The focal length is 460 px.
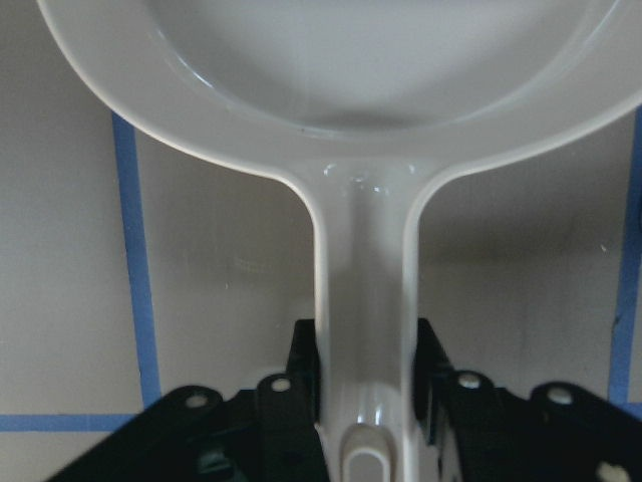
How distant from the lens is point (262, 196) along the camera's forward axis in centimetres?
21.4

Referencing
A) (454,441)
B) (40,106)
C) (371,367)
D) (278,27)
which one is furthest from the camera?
(40,106)

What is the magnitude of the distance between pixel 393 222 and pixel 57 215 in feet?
0.54

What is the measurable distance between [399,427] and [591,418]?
0.06 m

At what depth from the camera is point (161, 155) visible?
21.2 centimetres

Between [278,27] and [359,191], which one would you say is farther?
[278,27]

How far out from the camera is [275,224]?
8.47 inches

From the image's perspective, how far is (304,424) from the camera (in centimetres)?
9.4

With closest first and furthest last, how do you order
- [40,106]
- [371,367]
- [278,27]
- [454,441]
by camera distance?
1. [454,441]
2. [371,367]
3. [278,27]
4. [40,106]

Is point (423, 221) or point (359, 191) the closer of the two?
point (359, 191)

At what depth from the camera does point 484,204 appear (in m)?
0.21

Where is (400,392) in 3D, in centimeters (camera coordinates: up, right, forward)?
(-4.5, 2.2, 13.8)

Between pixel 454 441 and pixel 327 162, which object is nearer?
pixel 454 441

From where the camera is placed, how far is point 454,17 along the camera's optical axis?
0.17m

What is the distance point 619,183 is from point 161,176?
211 millimetres

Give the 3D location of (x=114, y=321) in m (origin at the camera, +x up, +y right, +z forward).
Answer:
(-0.039, -0.100, 0.221)

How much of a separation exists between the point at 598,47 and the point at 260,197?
143mm

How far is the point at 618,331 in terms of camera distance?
0.22 meters

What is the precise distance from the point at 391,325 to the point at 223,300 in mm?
104

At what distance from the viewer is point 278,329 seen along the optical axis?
0.720 feet

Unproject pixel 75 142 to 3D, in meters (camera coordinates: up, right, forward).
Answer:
(0.045, -0.114, 0.212)

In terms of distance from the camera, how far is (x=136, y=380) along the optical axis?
223 millimetres

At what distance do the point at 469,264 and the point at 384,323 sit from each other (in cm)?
9.4
